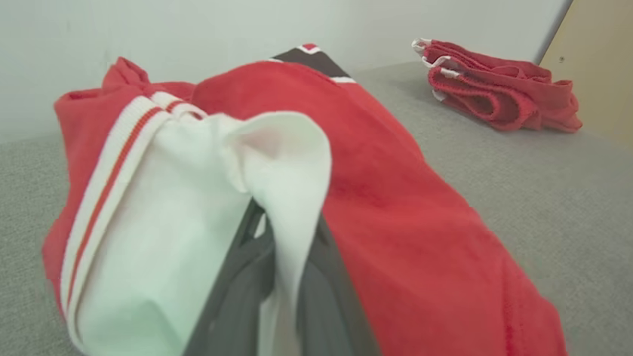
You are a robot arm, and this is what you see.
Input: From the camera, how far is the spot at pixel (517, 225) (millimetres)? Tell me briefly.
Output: From the lens, the spot at pixel (517, 225) is about 281 mm away.
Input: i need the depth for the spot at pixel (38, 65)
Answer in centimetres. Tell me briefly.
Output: In camera coordinates, the spot at pixel (38, 65) has a depth of 37.4 cm.
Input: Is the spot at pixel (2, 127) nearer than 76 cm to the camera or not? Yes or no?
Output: yes
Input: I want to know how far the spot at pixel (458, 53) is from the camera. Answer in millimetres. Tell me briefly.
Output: The z-distance from the camera to the spot at pixel (458, 53) is 412 mm.
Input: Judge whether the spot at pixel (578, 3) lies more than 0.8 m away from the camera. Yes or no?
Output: yes
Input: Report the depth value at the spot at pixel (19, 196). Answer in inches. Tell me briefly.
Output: The z-distance from the camera to the spot at pixel (19, 196) is 8.0 in.
